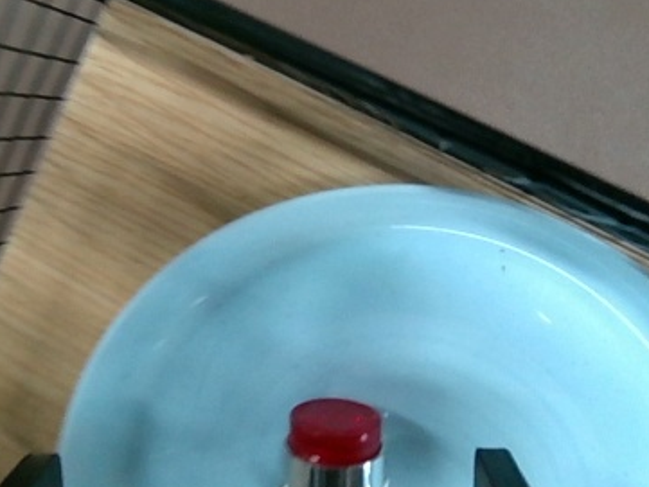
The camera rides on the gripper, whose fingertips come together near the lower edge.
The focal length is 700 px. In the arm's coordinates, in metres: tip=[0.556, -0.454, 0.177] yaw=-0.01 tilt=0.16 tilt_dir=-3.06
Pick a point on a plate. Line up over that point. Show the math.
Plate: at (468, 313)
Where the gripper would land: (281, 448)
Gap right in the image: about 0.047 m
Gap up in the image: about 0.029 m
Image right, in the arm's axes = (cos(yaw), sin(yaw)) = (cos(-0.01), sin(-0.01)) = (1.000, -0.010)
Image up, in the arm's axes = (-sin(yaw), cos(yaw)) = (0.010, 1.000)
Move = gap right * image right + gap up * image up = 0.047 * (1.000, -0.010) + 0.029 * (0.010, 1.000) = (0.047, 0.029) m
Goal = tip + move = (0.556, -0.454) + (0.047, 0.029) = (0.603, -0.425) m
Length of the move = sqrt(0.047^2 + 0.029^2) = 0.055 m
Already lined up (within 0.02 m)? 0.055 >= 0.02, so no
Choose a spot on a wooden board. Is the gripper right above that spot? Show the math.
Wooden board: at (180, 137)
Where the gripper would land: (281, 448)
Gap right in the image: about -0.032 m
Gap up in the image: about 0.078 m
Image right, in the arm's axes = (cos(yaw), sin(yaw)) = (cos(-0.01), sin(-0.01)) = (1.000, -0.010)
Image up, in the arm's axes = (-sin(yaw), cos(yaw)) = (0.010, 1.000)
Move = gap right * image right + gap up * image up = -0.032 * (1.000, -0.010) + 0.078 * (0.010, 1.000) = (-0.031, 0.078) m
Goal = tip + move = (0.556, -0.454) + (-0.031, 0.078) = (0.525, -0.376) m
Length of the move = sqrt((-0.031)^2 + 0.078^2) = 0.084 m
Lined up (within 0.02 m)? 0.084 >= 0.02, so no
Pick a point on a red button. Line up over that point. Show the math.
Red button: at (337, 433)
Where the gripper would land: (281, 448)
Gap right in the image: about 0.014 m
Gap up in the image: about 0.005 m
Image right, in the arm's axes = (cos(yaw), sin(yaw)) = (cos(-0.01), sin(-0.01)) = (1.000, -0.010)
Image up, in the arm's axes = (-sin(yaw), cos(yaw)) = (0.010, 1.000)
Move = gap right * image right + gap up * image up = 0.014 * (1.000, -0.010) + 0.005 * (0.010, 1.000) = (0.014, 0.005) m
Goal = tip + move = (0.556, -0.454) + (0.014, 0.005) = (0.570, -0.449) m
Length of the move = sqrt(0.014^2 + 0.005^2) = 0.015 m
Already lined up (within 0.02 m)? 0.015 < 0.02, so yes
